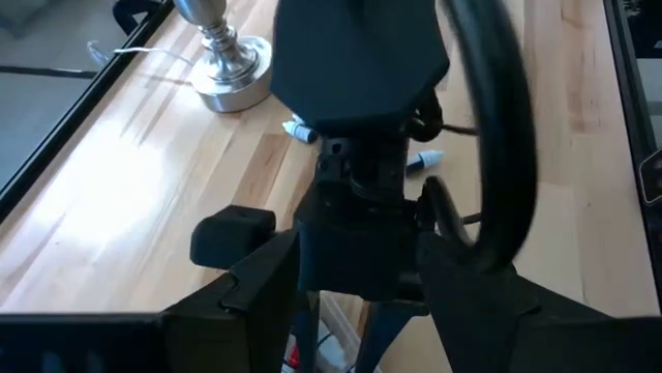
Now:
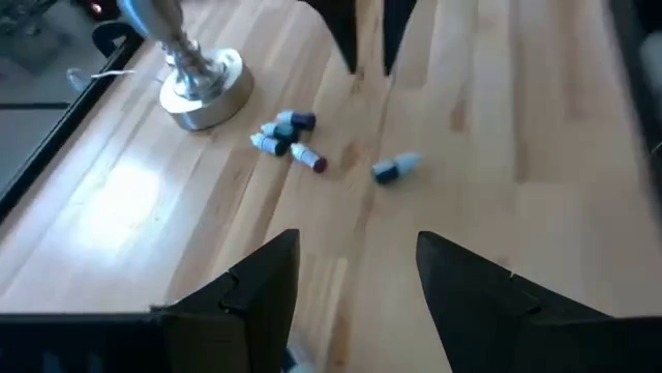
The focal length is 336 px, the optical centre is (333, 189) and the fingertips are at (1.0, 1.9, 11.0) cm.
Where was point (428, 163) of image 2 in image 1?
[448, 160]
